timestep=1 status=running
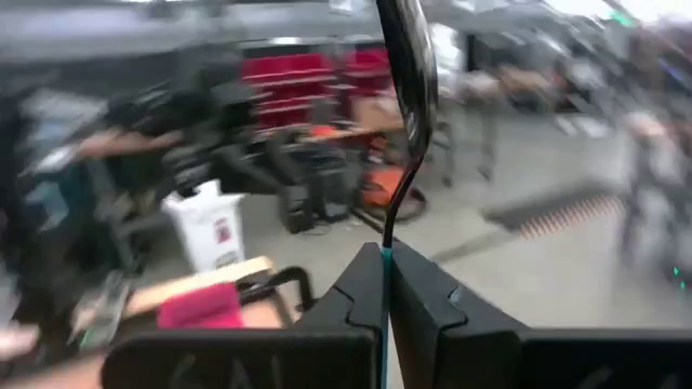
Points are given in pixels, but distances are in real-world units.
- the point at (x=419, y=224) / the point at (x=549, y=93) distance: 3.25 m
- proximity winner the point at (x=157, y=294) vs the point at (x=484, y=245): the point at (x=157, y=294)
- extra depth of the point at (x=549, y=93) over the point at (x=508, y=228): 2.06 m
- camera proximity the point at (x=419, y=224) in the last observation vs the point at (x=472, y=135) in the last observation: the point at (x=419, y=224) in the last observation
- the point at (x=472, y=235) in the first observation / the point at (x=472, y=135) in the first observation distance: 2.11 m
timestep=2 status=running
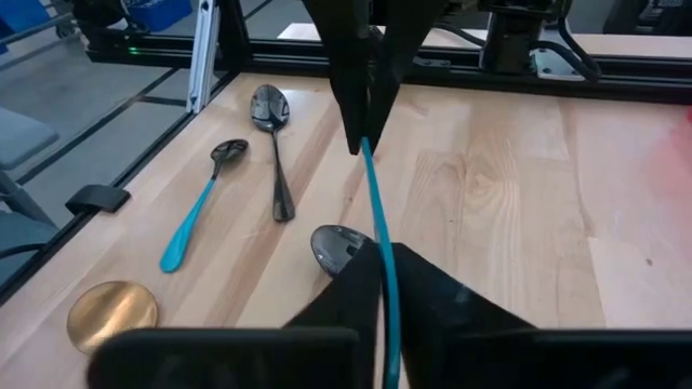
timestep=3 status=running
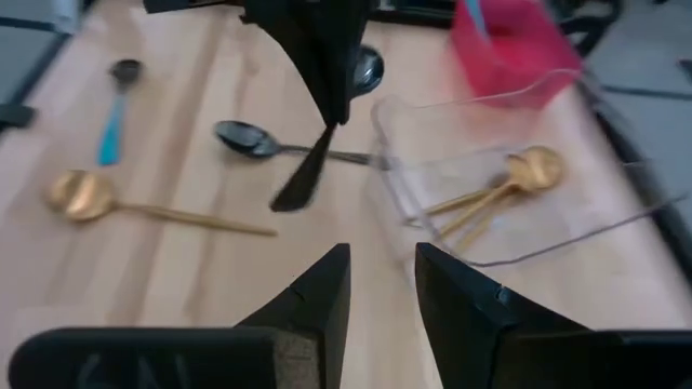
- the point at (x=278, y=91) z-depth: 0.44 m
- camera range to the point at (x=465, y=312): 0.07 m
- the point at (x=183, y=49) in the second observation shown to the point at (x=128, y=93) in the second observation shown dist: 2.02 m
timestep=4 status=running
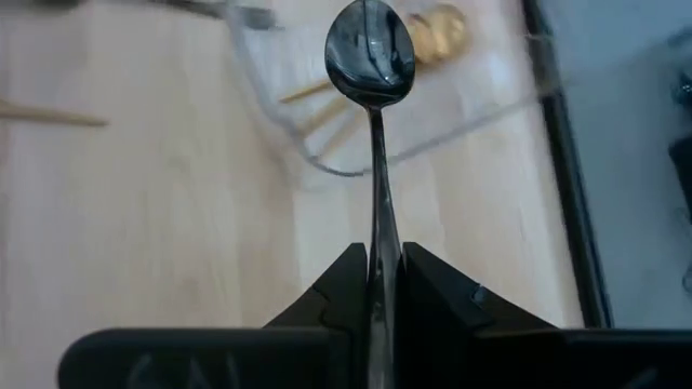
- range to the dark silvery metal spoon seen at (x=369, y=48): 0.16 m
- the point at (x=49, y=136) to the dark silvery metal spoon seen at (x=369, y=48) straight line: 0.23 m
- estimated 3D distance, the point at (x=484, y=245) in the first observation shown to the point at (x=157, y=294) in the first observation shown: 2.15 m
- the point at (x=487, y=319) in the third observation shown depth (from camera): 0.06 m
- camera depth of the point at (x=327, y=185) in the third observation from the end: 0.32 m
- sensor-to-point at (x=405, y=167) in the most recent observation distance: 0.33 m
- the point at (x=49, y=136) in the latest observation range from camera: 0.24 m
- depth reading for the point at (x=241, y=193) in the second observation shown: 0.33 m
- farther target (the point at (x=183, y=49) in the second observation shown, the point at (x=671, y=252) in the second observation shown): the point at (x=183, y=49) in the second observation shown
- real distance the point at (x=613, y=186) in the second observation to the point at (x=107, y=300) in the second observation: 0.40 m
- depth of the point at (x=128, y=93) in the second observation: 2.17 m
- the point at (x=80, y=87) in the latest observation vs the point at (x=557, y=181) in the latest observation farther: the point at (x=557, y=181) in the latest observation
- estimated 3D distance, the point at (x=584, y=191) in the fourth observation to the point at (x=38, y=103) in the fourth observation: 0.49 m
